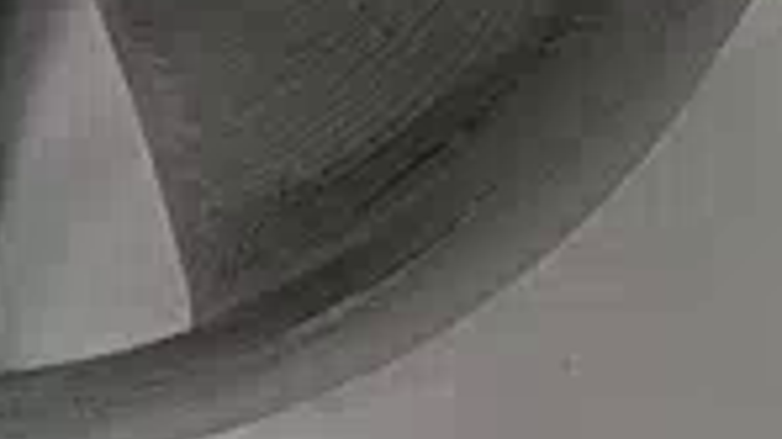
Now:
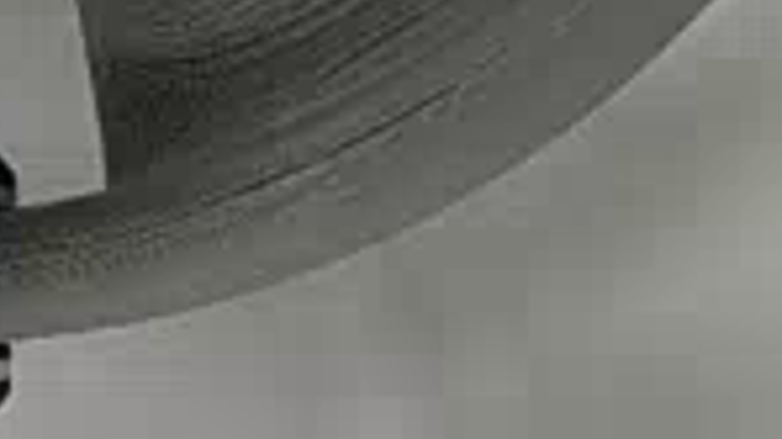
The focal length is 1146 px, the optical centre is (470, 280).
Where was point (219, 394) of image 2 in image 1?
out of view
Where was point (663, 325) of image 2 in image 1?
out of view
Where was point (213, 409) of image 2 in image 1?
out of view
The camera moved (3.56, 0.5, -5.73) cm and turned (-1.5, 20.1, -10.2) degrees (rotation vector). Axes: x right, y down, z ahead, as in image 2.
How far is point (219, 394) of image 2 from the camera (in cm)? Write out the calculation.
Match in image 1: out of view, so can't triangulate
Depth ≈ 26.6 cm
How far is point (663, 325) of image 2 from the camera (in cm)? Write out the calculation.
Match in image 1: out of view, so can't triangulate
Depth ≈ 29.3 cm
